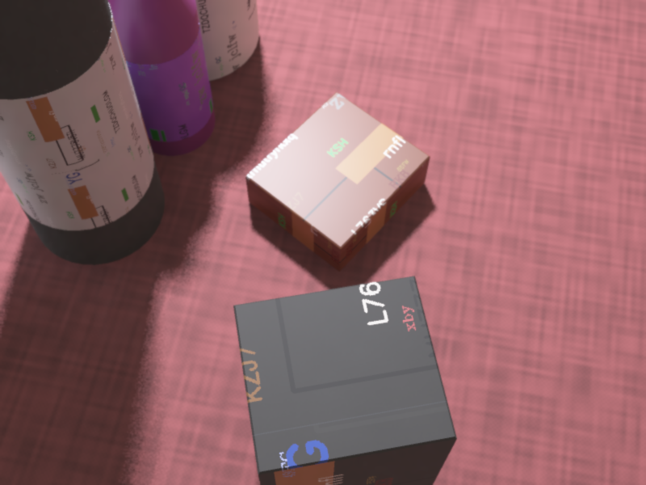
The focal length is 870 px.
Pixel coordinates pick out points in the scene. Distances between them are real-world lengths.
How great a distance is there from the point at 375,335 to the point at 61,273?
227 mm

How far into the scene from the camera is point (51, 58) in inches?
13.50

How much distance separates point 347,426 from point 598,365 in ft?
0.66

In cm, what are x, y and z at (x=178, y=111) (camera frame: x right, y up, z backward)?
(-8.1, 7.3, -48.8)

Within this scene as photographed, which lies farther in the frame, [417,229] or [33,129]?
[417,229]

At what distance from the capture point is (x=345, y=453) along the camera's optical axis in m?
0.31

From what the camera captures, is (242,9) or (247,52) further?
(247,52)

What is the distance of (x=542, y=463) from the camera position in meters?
0.44

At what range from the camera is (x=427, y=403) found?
0.32m

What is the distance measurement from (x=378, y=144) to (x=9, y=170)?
19.9 centimetres

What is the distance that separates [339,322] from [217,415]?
0.14 meters

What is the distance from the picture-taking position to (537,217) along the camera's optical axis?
505mm

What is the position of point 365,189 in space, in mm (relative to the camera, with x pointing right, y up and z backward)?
(23, 29, -479)

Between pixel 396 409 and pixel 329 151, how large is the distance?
0.680 feet

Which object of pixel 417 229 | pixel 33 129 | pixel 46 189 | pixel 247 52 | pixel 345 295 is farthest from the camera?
pixel 247 52

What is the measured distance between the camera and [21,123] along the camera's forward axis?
1.213ft

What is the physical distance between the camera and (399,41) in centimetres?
56.7

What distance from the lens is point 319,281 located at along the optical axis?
484 mm

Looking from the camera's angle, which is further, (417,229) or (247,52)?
(247,52)

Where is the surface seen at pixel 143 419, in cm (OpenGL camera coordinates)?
(-9.2, -9.1, -44.6)

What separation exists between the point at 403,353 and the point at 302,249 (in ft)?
0.57

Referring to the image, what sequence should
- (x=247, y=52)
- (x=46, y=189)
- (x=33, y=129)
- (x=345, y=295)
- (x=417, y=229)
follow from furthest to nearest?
(x=247, y=52), (x=417, y=229), (x=46, y=189), (x=33, y=129), (x=345, y=295)

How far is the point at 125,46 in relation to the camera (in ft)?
1.44
